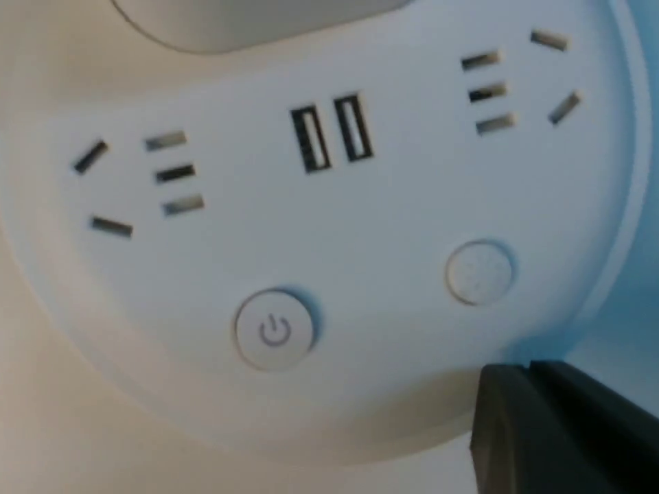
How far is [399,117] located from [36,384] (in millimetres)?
109

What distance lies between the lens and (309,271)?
0.126m

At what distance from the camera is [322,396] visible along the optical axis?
0.129 metres

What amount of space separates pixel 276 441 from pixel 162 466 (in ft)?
0.140

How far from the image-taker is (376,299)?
128 millimetres

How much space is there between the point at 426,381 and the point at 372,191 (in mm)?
41

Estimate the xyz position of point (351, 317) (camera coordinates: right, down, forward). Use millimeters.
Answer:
(5, 15, 128)

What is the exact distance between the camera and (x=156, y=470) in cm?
15.5

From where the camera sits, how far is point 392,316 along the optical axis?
0.129m

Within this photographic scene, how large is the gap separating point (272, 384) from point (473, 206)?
0.181 feet

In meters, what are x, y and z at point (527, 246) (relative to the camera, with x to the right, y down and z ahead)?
(0.041, 0.000, 0.131)

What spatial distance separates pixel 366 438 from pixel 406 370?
1.7 cm

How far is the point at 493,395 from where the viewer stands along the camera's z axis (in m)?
0.109

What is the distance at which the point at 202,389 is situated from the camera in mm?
127

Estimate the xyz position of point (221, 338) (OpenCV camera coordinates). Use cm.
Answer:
(-2.2, 1.9, 12.6)

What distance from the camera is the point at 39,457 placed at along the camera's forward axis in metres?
0.153

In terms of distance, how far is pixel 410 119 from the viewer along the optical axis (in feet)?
0.413

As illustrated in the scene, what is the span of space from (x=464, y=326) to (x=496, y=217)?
0.023 meters
